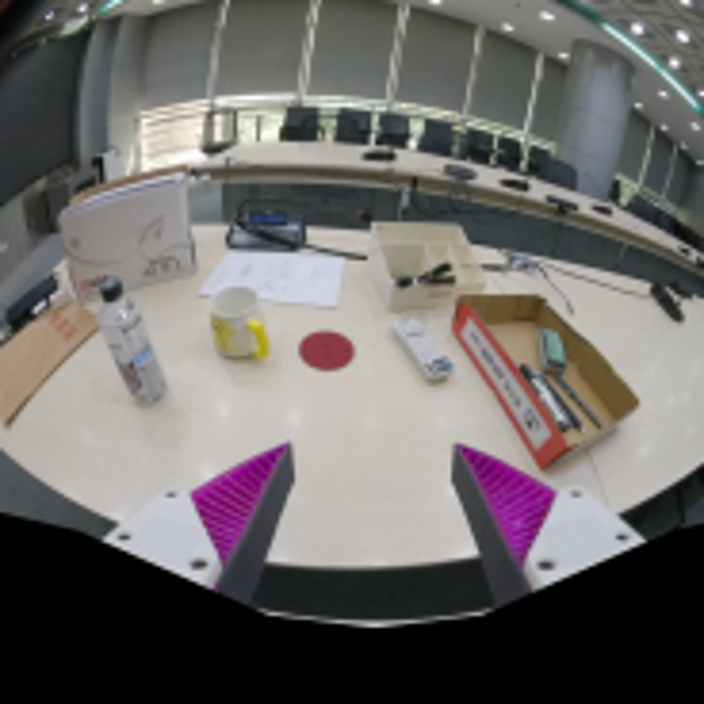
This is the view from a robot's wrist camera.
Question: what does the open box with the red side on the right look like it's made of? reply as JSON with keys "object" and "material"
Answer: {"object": "open box with red side", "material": "cardboard"}

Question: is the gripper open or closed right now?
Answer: The gripper is open, with a wide gap between its two fingers.

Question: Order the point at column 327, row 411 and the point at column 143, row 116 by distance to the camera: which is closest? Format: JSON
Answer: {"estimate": "point at column 327, row 411"}

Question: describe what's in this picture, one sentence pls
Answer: A fisheye view of a pale table in a conference room, with a mug, a bottle, a red disc, papers, a white remote-like device and a couple of open boxes in front of a two-fingered gripper with purple ribbed pads.

